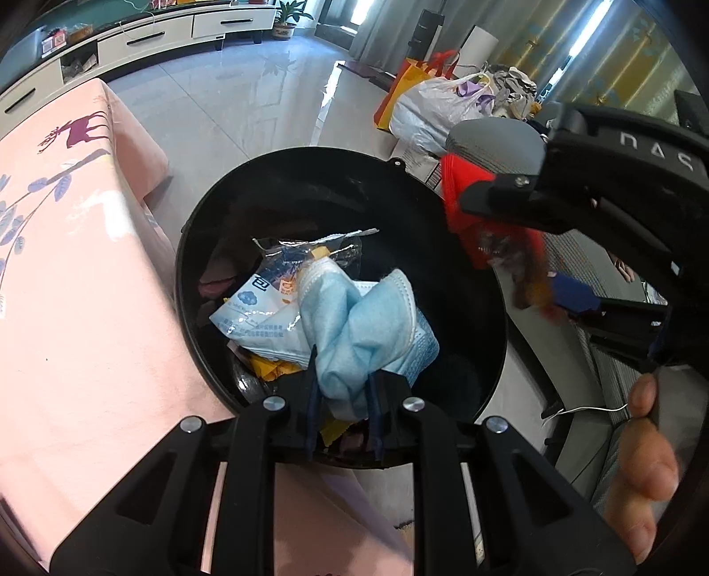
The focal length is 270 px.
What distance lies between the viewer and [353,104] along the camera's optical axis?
3.669 feet

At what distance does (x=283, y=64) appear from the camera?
1.195 m

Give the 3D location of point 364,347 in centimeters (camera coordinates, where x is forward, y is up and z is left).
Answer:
(9.6, -2.2, -0.7)

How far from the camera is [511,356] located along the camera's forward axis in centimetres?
72.8

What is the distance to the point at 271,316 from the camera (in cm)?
16.4

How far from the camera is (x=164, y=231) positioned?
1.817 feet

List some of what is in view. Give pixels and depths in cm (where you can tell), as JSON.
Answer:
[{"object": "pink table", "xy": [89, 310]}, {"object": "blue mask", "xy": [367, 332], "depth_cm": 9.7}, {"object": "black bin", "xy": [204, 247], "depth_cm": 14.2}]

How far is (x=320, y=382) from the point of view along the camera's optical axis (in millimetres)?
93

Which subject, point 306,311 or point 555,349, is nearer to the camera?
point 306,311

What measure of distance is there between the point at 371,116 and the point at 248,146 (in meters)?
0.647

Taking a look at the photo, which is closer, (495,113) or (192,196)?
(192,196)

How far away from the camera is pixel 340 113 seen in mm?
1037

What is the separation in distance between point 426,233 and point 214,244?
0.581 feet

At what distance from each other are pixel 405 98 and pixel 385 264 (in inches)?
29.66

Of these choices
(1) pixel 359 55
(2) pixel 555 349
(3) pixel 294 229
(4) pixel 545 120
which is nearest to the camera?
(3) pixel 294 229

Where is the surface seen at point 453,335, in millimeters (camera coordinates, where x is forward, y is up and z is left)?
(217, -43, -94)

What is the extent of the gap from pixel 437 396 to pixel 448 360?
0.034m

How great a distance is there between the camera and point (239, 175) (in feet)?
0.514
